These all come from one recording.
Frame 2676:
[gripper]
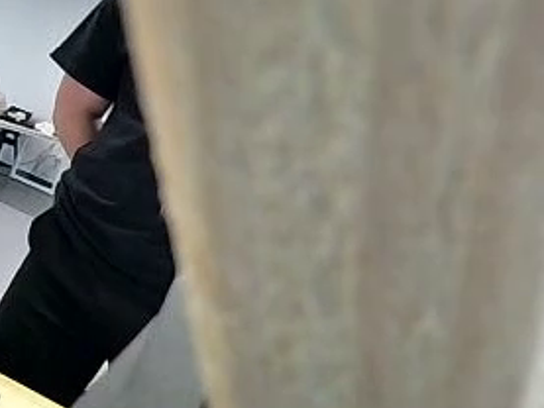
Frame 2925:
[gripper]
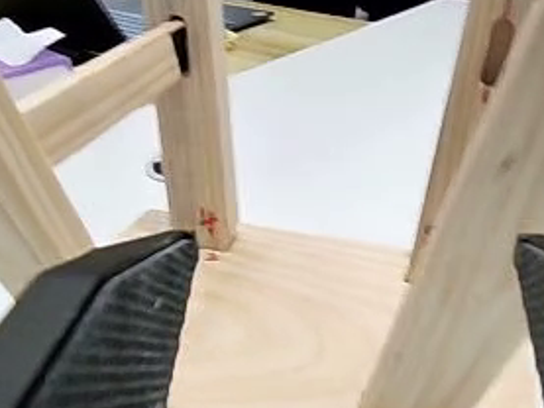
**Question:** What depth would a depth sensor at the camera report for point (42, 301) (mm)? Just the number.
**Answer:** 73

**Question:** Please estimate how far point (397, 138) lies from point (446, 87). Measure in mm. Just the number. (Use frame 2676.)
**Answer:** 5

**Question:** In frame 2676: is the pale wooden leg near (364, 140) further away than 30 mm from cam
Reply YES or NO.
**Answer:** YES

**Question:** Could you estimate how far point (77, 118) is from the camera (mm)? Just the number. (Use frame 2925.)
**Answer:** 162

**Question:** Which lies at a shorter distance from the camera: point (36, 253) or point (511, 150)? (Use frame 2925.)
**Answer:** point (511, 150)

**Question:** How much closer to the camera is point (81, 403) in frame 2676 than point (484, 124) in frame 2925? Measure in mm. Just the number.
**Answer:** 39

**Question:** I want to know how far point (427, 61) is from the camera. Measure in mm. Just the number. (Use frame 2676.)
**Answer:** 42

